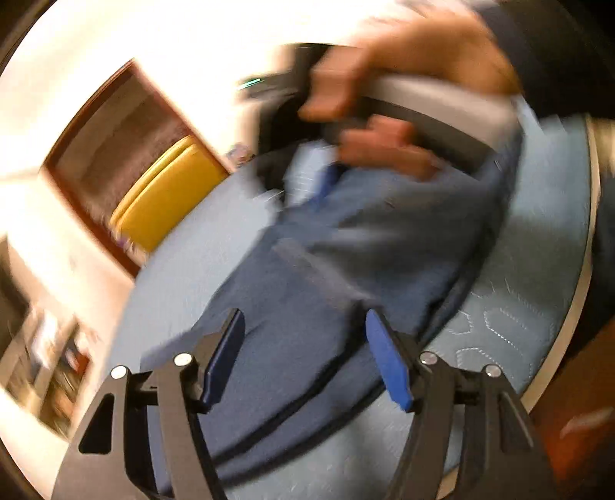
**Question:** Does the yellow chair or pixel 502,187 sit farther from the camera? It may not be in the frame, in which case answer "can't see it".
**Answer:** Between the yellow chair and pixel 502,187, the more distant from the lens is the yellow chair.

